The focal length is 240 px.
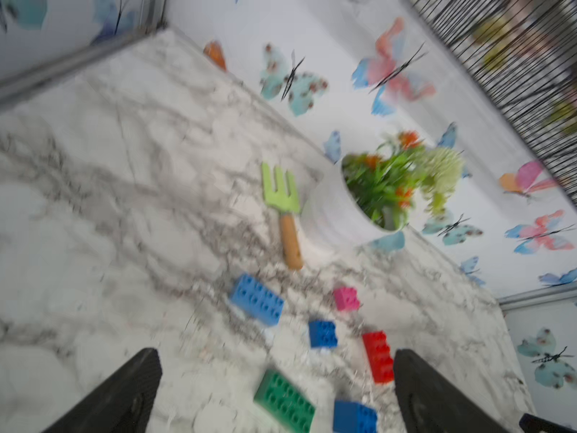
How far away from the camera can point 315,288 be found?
1.252 ft

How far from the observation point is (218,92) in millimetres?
467

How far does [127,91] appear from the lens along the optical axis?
0.342 meters

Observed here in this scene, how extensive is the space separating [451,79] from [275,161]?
35.2 cm

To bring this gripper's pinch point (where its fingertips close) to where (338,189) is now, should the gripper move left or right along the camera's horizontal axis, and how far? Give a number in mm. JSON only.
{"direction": "right", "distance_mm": 72}

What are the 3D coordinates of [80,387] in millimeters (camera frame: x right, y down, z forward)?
(-169, 130, 184)

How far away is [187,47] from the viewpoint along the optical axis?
1.566 feet

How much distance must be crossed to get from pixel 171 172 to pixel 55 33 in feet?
0.739

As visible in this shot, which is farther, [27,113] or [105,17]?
[105,17]

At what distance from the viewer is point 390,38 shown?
0.446 m

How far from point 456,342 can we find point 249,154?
578 mm

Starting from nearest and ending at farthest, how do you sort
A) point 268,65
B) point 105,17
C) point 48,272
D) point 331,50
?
point 48,272, point 105,17, point 331,50, point 268,65

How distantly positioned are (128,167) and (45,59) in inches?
7.27

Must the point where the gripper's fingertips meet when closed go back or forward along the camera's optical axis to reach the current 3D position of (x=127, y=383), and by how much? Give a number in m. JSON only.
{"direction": "back", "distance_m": 0.021}

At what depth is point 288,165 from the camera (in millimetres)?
486

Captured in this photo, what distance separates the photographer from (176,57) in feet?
1.448

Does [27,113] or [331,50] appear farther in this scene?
[331,50]

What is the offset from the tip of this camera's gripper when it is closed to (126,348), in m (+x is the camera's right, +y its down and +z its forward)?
(-0.144, 0.062, 0.118)

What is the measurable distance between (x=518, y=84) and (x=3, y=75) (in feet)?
2.467

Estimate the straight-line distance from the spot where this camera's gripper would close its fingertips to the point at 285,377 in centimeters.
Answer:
23.4

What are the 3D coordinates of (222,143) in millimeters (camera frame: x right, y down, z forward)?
(-113, -116, 406)

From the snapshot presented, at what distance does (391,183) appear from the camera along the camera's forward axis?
1.070ft

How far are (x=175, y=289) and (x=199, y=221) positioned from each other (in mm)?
89

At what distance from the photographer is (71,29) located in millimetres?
323

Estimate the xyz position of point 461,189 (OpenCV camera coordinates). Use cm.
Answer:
(41.0, -6.0, 60.6)

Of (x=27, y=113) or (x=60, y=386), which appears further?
(x=27, y=113)

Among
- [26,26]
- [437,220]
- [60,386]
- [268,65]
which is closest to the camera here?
[60,386]
